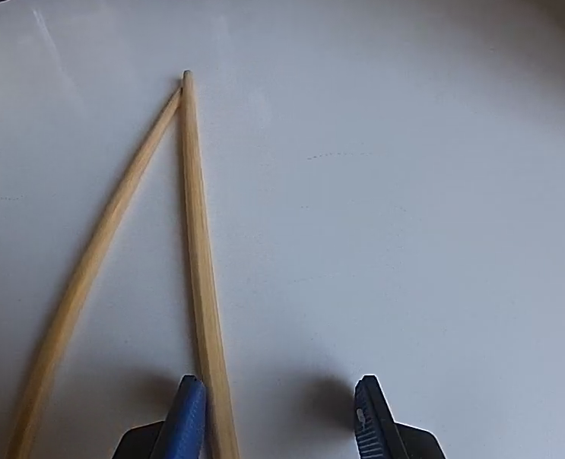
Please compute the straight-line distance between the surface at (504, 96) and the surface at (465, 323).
11.9 cm
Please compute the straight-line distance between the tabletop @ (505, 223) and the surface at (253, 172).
9.4 cm
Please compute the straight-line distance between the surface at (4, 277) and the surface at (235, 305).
9.0 cm
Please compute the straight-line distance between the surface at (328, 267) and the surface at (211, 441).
6.5 cm
